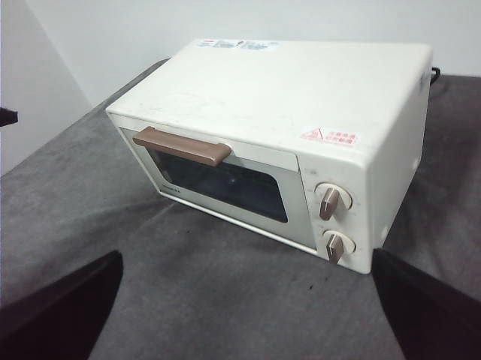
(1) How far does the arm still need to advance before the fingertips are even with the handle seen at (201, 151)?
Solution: Close to 25 centimetres.
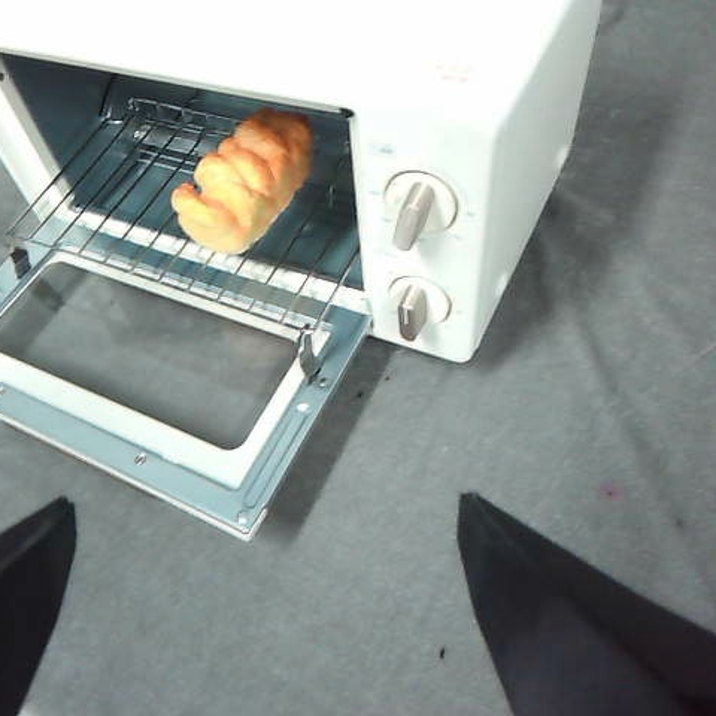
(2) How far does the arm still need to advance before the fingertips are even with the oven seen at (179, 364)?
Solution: Close to 36 centimetres.
